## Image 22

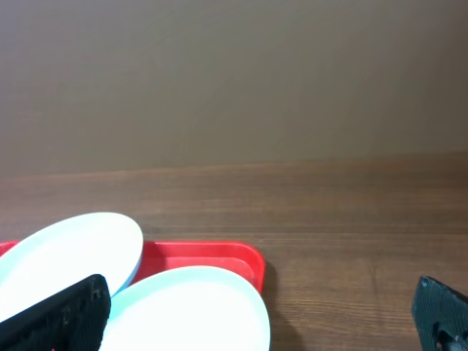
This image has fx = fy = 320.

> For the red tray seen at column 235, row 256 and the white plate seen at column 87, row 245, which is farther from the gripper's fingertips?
The white plate.
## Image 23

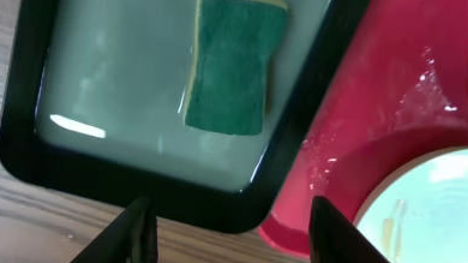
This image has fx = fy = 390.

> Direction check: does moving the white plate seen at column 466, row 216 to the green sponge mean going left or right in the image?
Left.
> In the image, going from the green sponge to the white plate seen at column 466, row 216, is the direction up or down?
Down.
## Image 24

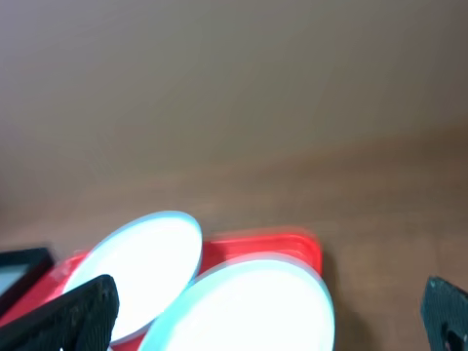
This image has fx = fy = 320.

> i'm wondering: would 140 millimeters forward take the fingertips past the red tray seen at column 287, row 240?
No.
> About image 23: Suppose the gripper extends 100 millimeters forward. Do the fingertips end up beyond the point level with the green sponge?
No.
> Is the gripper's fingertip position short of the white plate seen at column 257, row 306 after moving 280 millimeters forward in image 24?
No.
